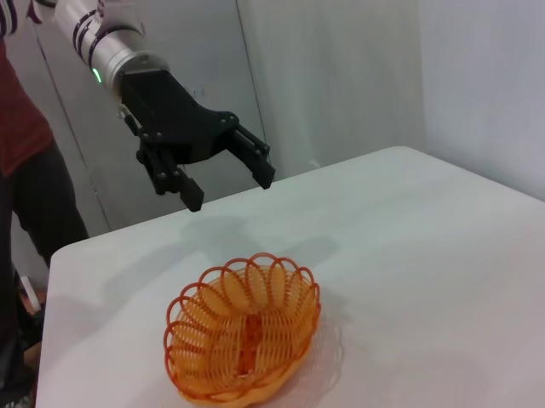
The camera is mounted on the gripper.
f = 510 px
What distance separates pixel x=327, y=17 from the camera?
around 1.19 m
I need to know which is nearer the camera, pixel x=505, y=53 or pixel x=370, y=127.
pixel x=505, y=53
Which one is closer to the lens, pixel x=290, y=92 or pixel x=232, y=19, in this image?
pixel x=290, y=92
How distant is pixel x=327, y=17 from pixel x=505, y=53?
around 0.59 m
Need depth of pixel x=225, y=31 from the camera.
around 1.87 m
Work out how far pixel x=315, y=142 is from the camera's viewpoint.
around 1.52 m
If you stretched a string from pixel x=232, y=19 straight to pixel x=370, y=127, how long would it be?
around 0.95 m
